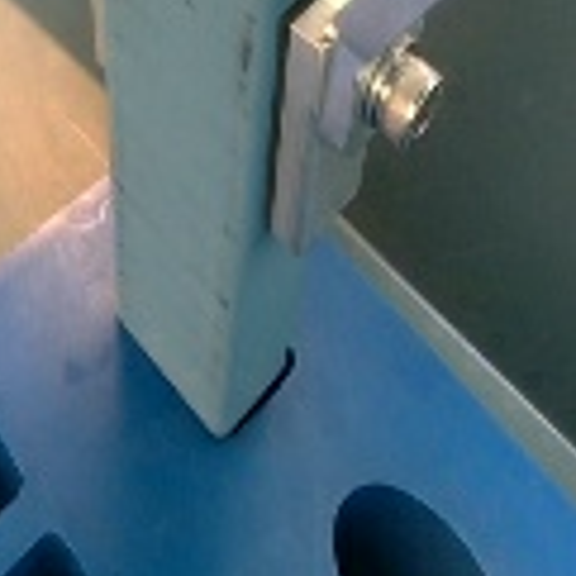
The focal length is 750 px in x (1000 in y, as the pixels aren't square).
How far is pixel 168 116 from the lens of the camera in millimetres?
132

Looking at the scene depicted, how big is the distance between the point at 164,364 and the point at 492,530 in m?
0.086

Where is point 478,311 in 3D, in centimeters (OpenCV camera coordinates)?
(6.7, 0.6, 27.6)

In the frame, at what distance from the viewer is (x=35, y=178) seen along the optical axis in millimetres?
271

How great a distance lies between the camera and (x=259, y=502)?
180 mm

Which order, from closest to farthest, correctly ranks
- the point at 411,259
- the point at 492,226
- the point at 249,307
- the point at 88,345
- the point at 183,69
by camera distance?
1. the point at 183,69
2. the point at 249,307
3. the point at 88,345
4. the point at 492,226
5. the point at 411,259

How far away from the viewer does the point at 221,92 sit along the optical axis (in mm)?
120

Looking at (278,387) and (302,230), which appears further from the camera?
(278,387)

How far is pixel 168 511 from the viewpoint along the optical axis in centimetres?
17.3

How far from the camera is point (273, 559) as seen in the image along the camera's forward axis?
174mm

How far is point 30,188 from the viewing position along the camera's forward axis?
26.9 centimetres

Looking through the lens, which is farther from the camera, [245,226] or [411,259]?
[411,259]

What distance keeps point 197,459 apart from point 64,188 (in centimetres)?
12.5

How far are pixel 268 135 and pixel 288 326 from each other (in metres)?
0.059

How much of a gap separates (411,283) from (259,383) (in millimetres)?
119

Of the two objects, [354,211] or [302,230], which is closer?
[302,230]

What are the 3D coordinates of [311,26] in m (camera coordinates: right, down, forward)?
(0.003, -0.028, 0.108)

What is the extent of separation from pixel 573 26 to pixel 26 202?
0.188 m

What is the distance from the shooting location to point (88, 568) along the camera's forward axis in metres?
0.163

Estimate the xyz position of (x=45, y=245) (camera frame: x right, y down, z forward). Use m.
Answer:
(-0.067, -0.009, 0.199)

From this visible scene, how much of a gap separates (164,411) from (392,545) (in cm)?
6.7

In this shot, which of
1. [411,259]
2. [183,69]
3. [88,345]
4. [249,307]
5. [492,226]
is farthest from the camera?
[411,259]

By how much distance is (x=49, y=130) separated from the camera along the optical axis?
0.929 feet
